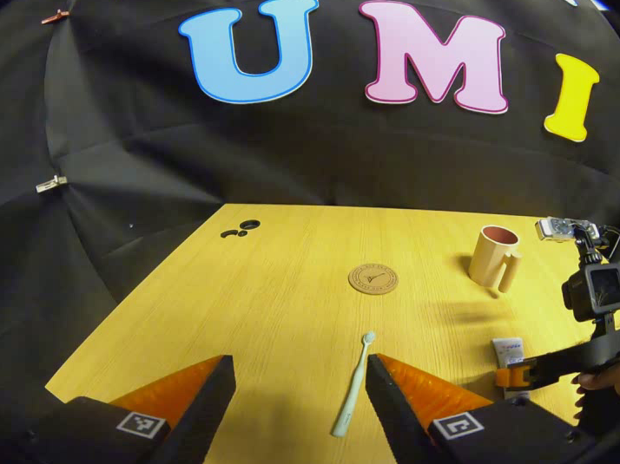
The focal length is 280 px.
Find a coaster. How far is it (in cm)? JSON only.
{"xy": [372, 278], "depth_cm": 47.9}
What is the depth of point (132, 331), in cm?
36.9
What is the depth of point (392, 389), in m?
0.104
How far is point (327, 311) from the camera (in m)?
0.413
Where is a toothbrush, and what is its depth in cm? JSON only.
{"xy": [354, 387], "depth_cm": 28.1}
